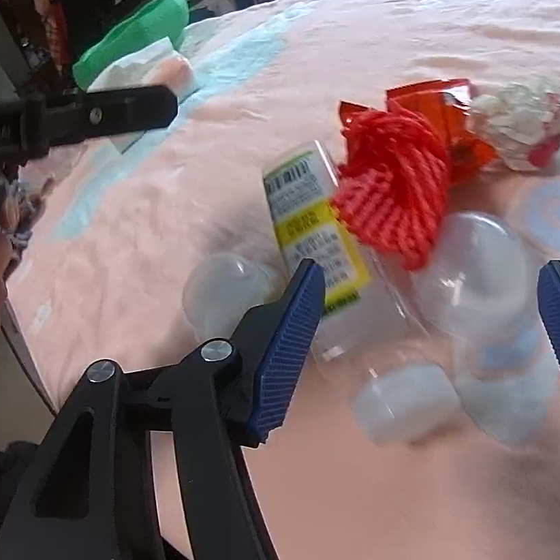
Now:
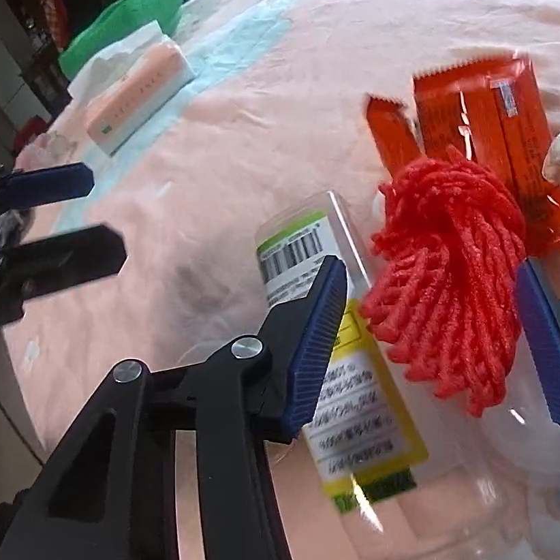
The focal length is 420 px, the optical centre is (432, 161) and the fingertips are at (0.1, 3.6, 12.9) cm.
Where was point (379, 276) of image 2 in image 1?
[343, 187]
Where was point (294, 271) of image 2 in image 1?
[290, 185]
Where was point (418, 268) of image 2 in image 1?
[370, 181]
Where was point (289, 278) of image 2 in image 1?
[286, 190]
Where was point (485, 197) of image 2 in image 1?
[417, 133]
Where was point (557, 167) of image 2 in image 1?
[474, 119]
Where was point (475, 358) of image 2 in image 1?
[409, 236]
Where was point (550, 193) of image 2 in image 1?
[474, 145]
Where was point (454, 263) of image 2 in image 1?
[396, 180]
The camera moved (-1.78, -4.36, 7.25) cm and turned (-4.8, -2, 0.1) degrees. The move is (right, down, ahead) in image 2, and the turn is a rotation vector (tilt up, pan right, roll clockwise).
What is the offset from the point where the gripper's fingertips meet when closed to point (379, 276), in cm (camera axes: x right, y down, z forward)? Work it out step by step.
Same point in image 1: (343, 187)
Lens distortion: small
Without the rotation = (343, 187) rotated by (4.8, 2, -0.1) degrees = (358, 152)
Disparity in y = 152 − 276 = -124 px
Pixels from centre = 152 − 161 = -9 px
Depth = (focal length × move down − pixels from centre × move ahead) / disparity = (420 × (-4.36) − (-9) × 7.25) / (-124) = (-1831.2 − (-65.25)) / (-124) = -1765.95 / (-124) = 14.2 cm
Right of the camera ≈ -1.9 cm
Down from the camera ≈ 4.0 cm
From the fingertips = (right, down, depth) − fingertips = (-1.9, 4.0, 14.2) − (0.1, 3.6, 12.9) = (-2.0, 0.4, 1.3) cm
Between the fingers? maybe
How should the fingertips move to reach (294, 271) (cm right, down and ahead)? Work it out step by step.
Same point in image 1: (290, 185)
Lens distortion: small
Without the rotation = (290, 185) rotated by (4.8, 2, -0.1) degrees = (306, 150)
Disparity in y = 150 − 271 = -121 px
Pixels from centre = 150 − 161 = -11 px
Depth = (focal length × move down − pixels from centre × move ahead) / disparity = (420 × (-4.36) − (-11) × 7.25) / (-121) = (-1831.2 − (-79.75)) / (-121) = -1751.45 / (-121) = 14.5 cm
Right of the camera ≈ -5.1 cm
Down from the camera ≈ 4.1 cm
From the fingertips = (right, down, depth) − fingertips = (-5.1, 4.1, 14.5) − (0.1, 3.6, 12.9) = (-5.2, 0.5, 1.6) cm
Between the fingers? no
